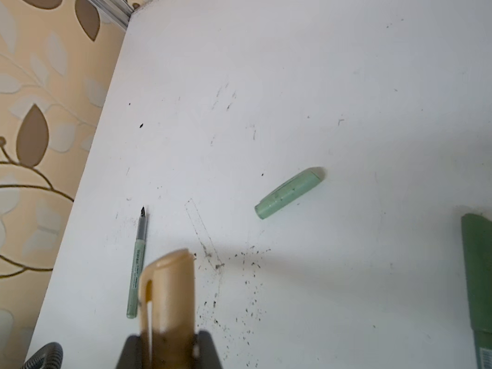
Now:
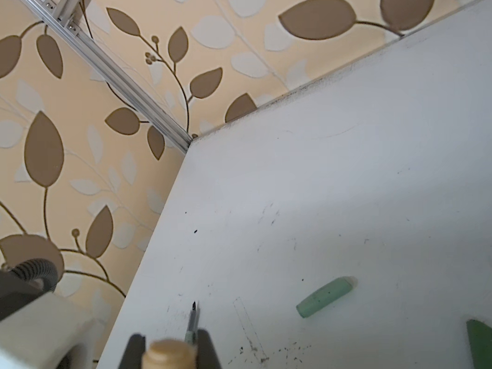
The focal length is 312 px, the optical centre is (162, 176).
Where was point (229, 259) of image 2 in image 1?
[179, 155]
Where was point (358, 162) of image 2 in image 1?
[335, 17]
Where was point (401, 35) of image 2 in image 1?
out of view
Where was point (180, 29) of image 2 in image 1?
out of view
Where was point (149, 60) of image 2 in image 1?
out of view
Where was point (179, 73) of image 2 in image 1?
out of view
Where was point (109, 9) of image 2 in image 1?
out of view
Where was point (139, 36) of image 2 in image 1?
out of view
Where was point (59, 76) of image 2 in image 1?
out of view
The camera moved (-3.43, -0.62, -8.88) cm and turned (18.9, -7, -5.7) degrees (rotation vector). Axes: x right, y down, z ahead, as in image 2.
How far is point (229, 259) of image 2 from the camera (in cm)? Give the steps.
Match in image 1: (179, 155)
Lens distortion: small, but non-square pixels can throw off triangulation
Depth by eye ≈ 46.4 cm
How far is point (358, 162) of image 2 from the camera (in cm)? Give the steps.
Match in image 1: (335, 17)
Lens distortion: small, but non-square pixels can throw off triangulation
Depth by eye ≈ 39.2 cm
